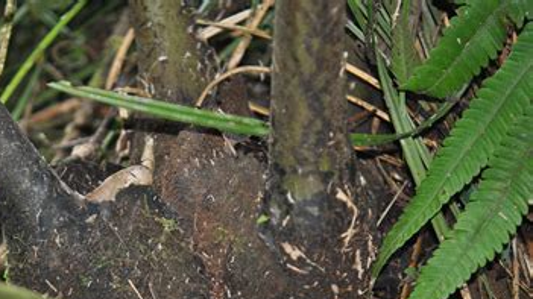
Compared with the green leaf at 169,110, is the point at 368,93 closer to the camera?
No.

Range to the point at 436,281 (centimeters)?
102.3 centimeters or so.

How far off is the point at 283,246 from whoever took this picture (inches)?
Maybe 41.2 inches.

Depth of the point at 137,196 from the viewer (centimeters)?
About 111.4 centimeters.

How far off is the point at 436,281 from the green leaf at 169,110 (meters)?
roughly 0.223 meters

